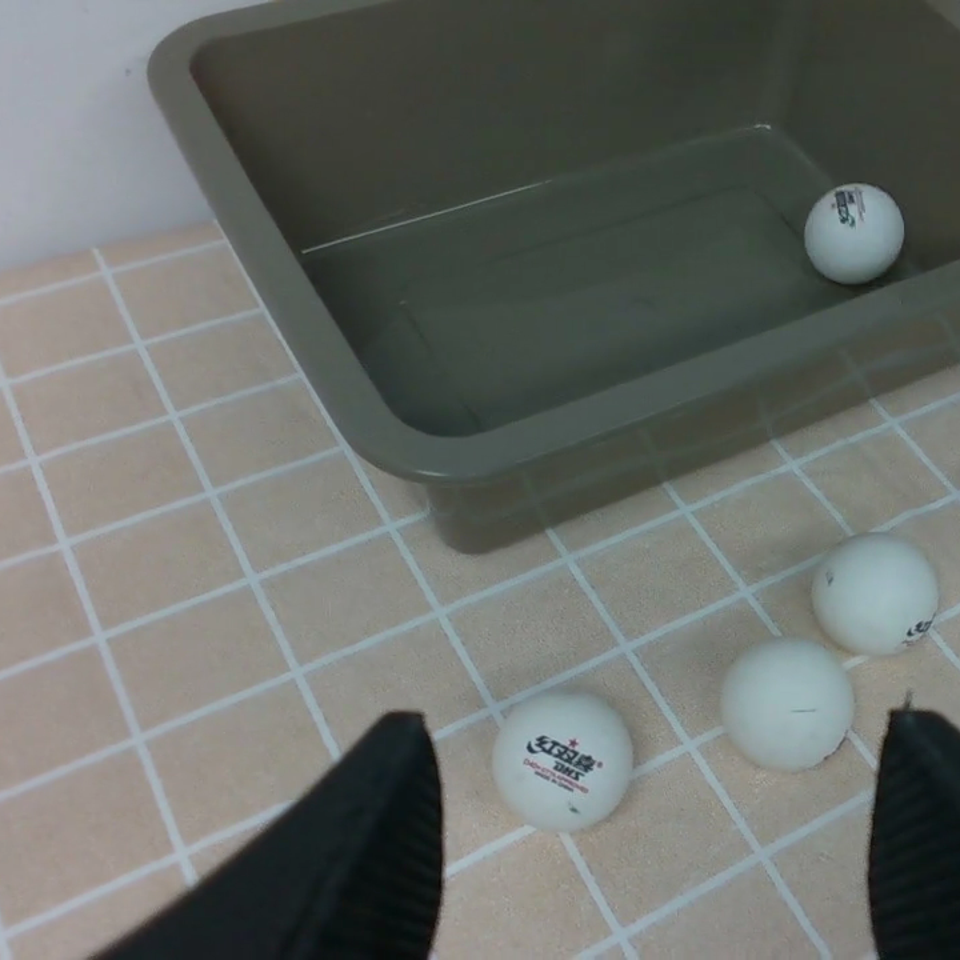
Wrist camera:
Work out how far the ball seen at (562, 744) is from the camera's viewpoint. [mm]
Maybe 318 mm.
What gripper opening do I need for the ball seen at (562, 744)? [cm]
Maybe 4 cm.
